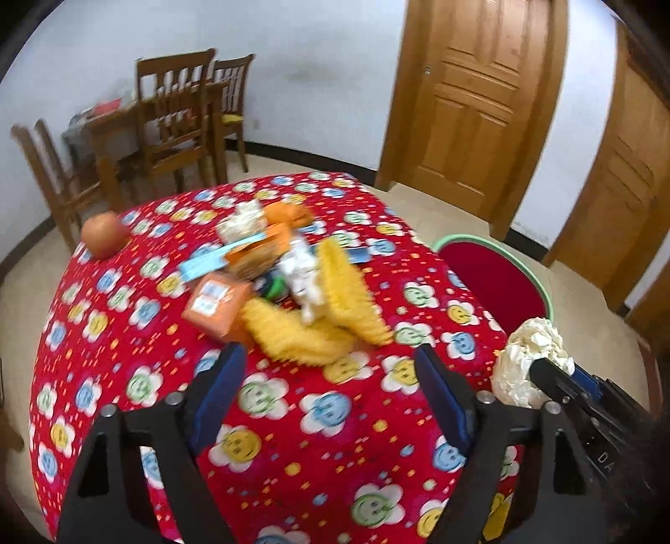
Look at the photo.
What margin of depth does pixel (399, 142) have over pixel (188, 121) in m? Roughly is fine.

Estimated 0.6 m.

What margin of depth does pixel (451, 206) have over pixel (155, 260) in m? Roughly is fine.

Estimated 1.4 m.

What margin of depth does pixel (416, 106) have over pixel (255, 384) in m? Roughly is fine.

Estimated 1.2 m.

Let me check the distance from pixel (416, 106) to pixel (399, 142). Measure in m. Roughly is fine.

Looks like 0.3 m.

